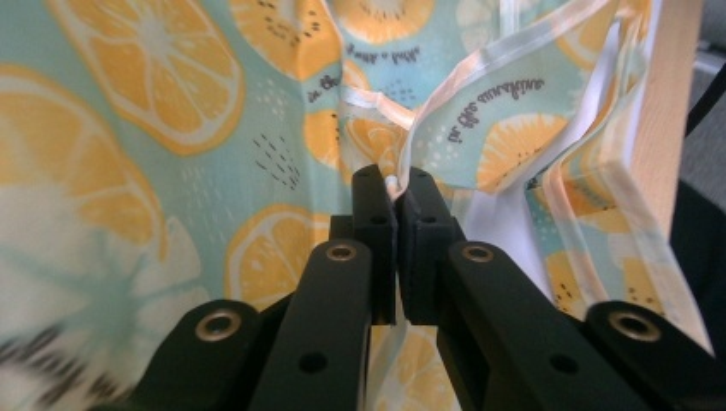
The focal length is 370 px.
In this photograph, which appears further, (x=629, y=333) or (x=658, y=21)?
(x=658, y=21)

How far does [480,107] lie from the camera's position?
0.16 m

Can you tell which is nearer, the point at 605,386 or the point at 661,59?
the point at 605,386

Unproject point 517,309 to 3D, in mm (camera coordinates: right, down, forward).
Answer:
(25, 17, 59)

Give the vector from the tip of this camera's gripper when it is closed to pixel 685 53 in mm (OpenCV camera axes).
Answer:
(165, -75, 87)

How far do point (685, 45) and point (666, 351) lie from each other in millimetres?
220

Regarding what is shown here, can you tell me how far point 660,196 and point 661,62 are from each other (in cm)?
7.8

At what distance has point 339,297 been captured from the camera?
6.3 centimetres

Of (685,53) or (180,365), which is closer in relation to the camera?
(180,365)

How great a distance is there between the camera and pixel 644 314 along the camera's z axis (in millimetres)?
59

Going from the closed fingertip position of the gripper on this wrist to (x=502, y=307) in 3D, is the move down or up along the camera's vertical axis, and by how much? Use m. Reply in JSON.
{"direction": "down", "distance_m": 0.021}

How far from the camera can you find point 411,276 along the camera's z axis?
0.09 metres

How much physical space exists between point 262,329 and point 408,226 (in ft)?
0.13

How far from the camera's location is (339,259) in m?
0.07

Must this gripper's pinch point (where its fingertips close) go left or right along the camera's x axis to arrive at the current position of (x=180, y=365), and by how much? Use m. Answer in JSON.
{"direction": "left", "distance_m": 0.031}

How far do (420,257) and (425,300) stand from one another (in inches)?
0.41

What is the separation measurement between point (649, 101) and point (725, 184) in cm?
107.2

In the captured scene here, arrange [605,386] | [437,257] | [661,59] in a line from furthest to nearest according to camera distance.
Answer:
1. [661,59]
2. [437,257]
3. [605,386]

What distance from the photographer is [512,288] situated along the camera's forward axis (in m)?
0.06

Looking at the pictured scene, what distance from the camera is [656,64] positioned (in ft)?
0.62

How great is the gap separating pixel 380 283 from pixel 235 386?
42mm

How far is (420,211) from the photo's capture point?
0.09 metres

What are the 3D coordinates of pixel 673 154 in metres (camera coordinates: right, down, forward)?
(0.144, -0.024, 0.171)

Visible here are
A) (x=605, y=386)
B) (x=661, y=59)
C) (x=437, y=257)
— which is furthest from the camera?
(x=661, y=59)

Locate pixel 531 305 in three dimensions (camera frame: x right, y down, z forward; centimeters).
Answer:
(2.7, 1.6, 6.0)

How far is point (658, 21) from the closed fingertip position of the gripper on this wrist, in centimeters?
20.5

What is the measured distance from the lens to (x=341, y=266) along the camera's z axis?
7.1cm
